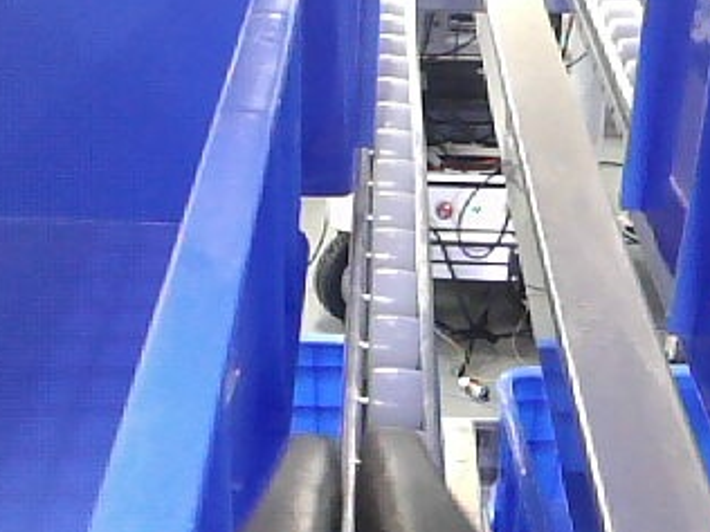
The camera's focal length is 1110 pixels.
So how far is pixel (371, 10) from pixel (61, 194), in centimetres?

Straight line: 17.0 cm.

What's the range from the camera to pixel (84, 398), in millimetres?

Depth: 423 mm.

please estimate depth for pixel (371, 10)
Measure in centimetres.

I'd estimate 52.6 cm.

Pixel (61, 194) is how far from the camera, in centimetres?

51.6 cm from the camera.

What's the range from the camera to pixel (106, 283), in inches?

About 19.1 in from the camera.

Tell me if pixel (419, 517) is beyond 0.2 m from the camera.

no

